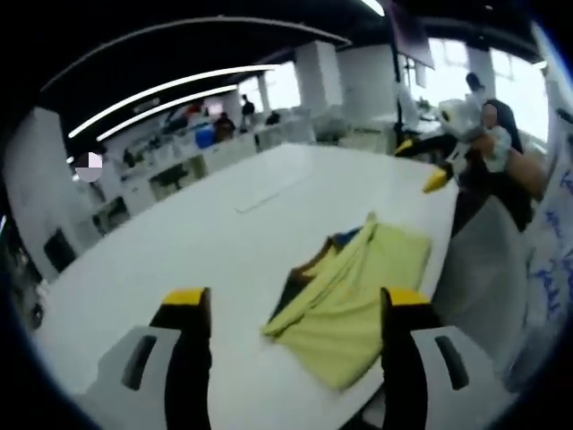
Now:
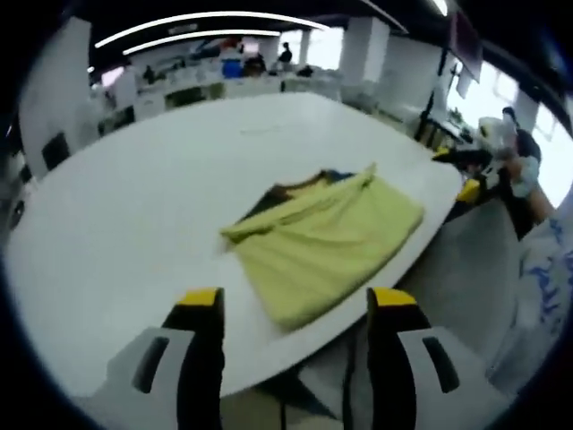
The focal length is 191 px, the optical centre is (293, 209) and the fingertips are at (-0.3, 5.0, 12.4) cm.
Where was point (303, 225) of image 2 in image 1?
[329, 301]
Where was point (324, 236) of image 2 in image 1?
[350, 305]
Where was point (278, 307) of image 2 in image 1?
[331, 377]
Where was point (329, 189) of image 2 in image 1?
[340, 256]
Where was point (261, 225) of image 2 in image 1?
[295, 315]
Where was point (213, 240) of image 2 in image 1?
[257, 340]
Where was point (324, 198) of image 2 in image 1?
[339, 268]
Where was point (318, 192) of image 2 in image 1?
[332, 263]
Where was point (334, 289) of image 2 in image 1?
[371, 348]
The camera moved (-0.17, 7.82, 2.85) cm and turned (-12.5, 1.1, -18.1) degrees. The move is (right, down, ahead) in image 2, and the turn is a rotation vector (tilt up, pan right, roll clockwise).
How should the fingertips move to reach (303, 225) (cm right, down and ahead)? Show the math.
Match in image 1: (329, 301)
Lens distortion: too large to triangulate
Depth by eye: about 29.7 cm
Right of the camera: about 1.4 cm
Down from the camera: about 2.4 cm
From the fingertips = (right, down, depth) - fingertips = (1.4, 2.4, 29.7) - (-0.3, 5.0, 12.4) = (1.7, -2.6, 17.3) cm
Between the fingers? no
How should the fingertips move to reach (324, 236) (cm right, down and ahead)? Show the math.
Match in image 1: (350, 305)
Lens distortion: too large to triangulate
Depth by eye: about 28.5 cm
Right of the camera = (x - centre x) * depth / focal length = (324 - 293) * 28.5 / 191 = 4.6 cm
Down from the camera = (y - centre y) * depth / focal length = (236 - 209) * 28.5 / 191 = 4.0 cm
From the fingertips = (right, down, depth) - fingertips = (4.6, 4.0, 28.5) - (-0.3, 5.0, 12.4) = (4.9, -1.0, 16.1) cm
Between the fingers? no
